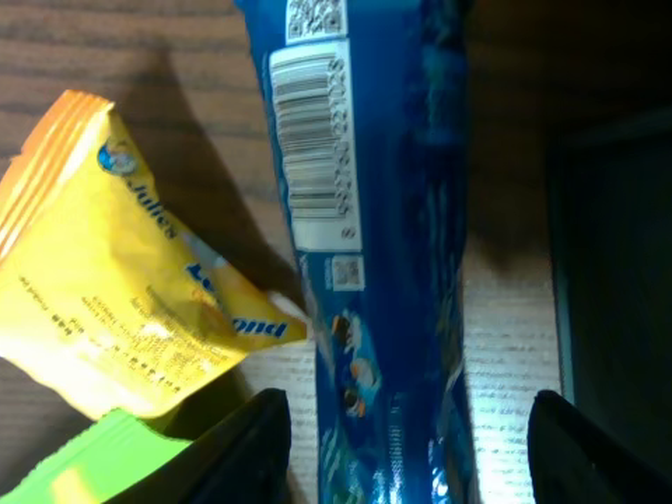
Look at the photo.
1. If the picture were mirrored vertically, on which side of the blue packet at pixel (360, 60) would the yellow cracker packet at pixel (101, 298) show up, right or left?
Left.
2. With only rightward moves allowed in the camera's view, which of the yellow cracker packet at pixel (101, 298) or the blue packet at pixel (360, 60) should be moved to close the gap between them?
The yellow cracker packet.
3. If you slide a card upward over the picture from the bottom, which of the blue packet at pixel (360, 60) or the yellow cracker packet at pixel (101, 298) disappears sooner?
The yellow cracker packet.
